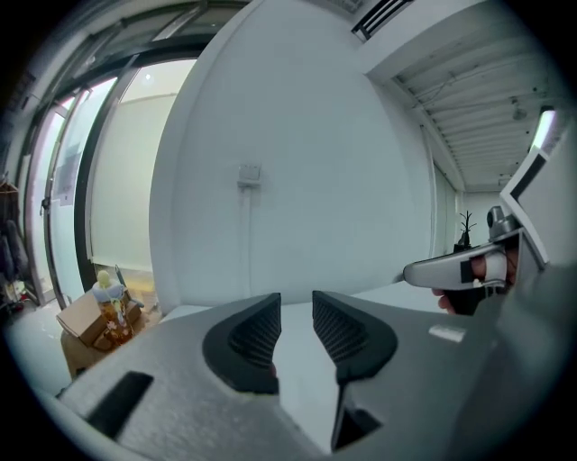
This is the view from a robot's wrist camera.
- Which of these is closer to the viewer: point x=357, y=169 or point x=273, y=215? Answer in a sentence.
- Point x=273, y=215 is nearer the lens.
- Let me know the depth of point x=227, y=300. Round it. Tell me briefly.
- 47 centimeters.
- Estimate depth: point x=367, y=118. Round it. Tell me briefly.
- About 67 centimeters from the camera.
- Depth estimate for point x=279, y=174, please. Round it. Answer in a sentence.
- Point x=279, y=174 sits about 52 centimeters away.
- What's the as-the-crow-flies distance from point x=273, y=215 to point x=407, y=277? Round it. Tell me briefly.
- Estimated: 112 centimeters.
